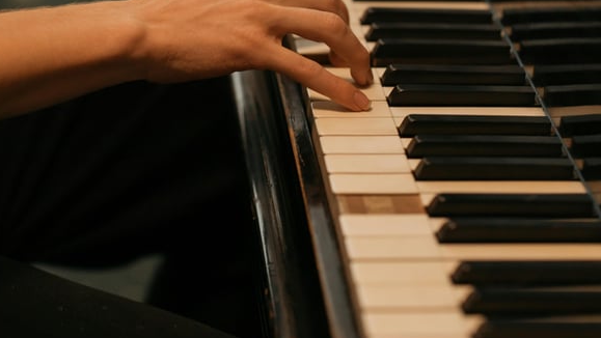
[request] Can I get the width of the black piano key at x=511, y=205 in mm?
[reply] Roughly 12 mm.
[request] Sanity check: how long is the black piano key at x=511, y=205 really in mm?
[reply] Roughly 93 mm.
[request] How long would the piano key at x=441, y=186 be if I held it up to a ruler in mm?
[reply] Roughly 145 mm.
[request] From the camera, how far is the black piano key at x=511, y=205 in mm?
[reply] Roughly 796 mm.
